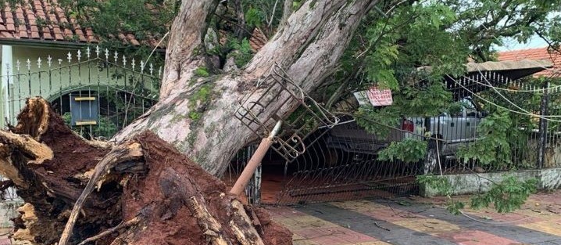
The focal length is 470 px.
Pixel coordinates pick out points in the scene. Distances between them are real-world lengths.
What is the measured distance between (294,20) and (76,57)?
5851 mm

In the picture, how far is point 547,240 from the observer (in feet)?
19.8

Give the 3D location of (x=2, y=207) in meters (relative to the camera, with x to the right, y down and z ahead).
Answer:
(-3.58, 1.10, 6.03)

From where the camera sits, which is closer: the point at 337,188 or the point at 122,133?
the point at 122,133

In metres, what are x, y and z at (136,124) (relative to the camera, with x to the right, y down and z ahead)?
(-1.10, 0.02, 3.56)

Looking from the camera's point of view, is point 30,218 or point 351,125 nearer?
point 30,218

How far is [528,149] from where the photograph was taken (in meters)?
9.96

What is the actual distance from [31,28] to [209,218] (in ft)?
24.6

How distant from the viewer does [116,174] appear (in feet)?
8.83

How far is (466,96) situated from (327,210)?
3.65m

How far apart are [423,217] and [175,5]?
16.8 feet

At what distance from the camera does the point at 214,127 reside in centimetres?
354

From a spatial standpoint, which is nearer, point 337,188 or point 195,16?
point 195,16

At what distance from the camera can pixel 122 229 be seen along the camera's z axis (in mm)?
2468

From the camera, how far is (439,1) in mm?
4945

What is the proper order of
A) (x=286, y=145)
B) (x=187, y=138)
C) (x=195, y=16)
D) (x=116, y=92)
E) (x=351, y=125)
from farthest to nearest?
(x=351, y=125)
(x=116, y=92)
(x=195, y=16)
(x=187, y=138)
(x=286, y=145)

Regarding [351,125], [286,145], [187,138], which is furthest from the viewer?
[351,125]

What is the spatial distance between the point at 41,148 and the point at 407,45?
4.60 meters

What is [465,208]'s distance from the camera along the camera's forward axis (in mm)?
7935

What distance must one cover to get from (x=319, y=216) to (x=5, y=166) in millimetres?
5102

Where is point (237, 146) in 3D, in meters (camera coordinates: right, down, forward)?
(-0.34, 0.19, 3.76)

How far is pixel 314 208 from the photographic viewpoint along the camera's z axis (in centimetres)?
779

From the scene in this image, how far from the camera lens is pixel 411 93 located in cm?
675
